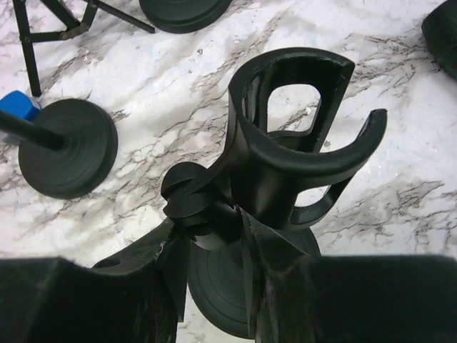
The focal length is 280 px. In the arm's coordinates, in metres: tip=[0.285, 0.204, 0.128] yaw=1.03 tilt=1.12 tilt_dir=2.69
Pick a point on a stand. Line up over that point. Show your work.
Stand: pixel (76, 28)
Going straight down, the gripper lands at: (219, 210)
Gap right in the image ≈ -0.185 m
Gap up in the image ≈ 0.220 m
Image right, in the arm's axes = (cos(yaw), sin(yaw)) = (cos(1.03), sin(1.03)) = (0.515, 0.857)
Image up, in the arm's axes = (-sin(yaw), cos(yaw)) = (-0.857, 0.515)
Move = gap right × image right + gap up × image up = -0.185 × (0.515, 0.857) + 0.220 × (-0.857, 0.515) = (-0.284, -0.045) m
New position = tip + move = (0.285, 0.204) + (-0.284, -0.045) = (0.001, 0.159) m
Length of the move = √((-0.284)² + (-0.045)²) = 0.288 m
Already lined up (within 0.02 m)? 0.288 ≥ 0.02, so no
